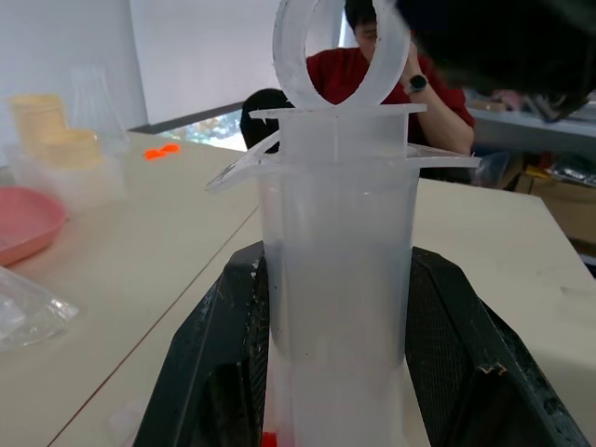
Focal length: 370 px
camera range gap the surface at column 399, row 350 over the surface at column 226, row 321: 2.3 cm
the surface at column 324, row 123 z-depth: 7.5 cm
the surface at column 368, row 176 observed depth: 7.5 cm
